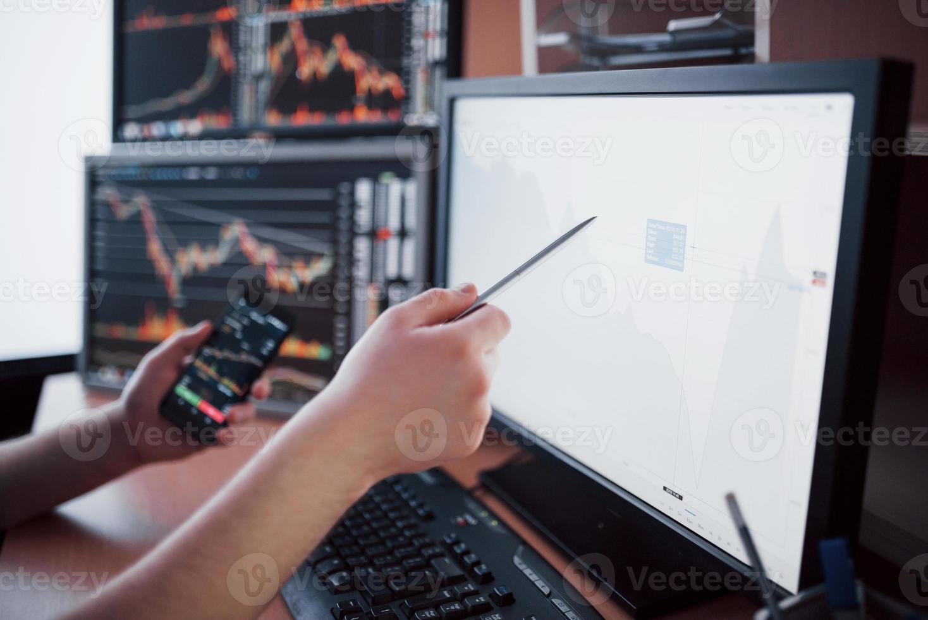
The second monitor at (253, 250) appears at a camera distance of 108.0 cm.
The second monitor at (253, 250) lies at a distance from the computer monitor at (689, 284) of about 60.0 cm.
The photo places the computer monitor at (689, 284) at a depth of 62.5 cm.
